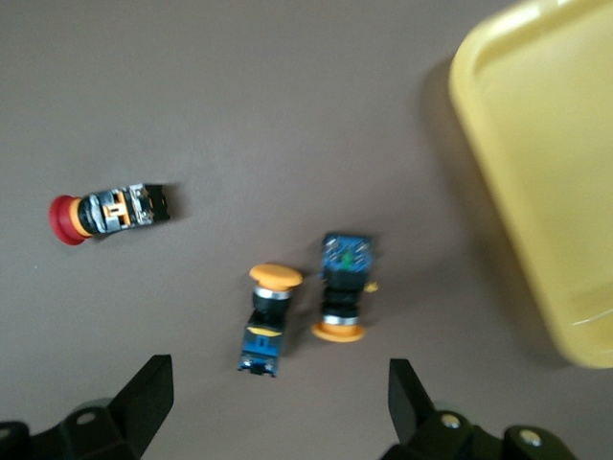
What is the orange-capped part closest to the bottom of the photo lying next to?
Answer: It is lying next to another orange-capped part.
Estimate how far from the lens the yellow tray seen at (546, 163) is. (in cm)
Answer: Roughly 28.1 cm from the viewpoint.
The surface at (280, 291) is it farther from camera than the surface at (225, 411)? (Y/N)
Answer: N
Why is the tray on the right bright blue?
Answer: It isn't blue; it's yellow.
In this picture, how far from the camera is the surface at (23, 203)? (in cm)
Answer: Close to 30.1 cm.
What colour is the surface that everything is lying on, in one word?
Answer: Gray
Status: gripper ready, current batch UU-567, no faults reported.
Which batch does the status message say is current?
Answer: Batch UU-567
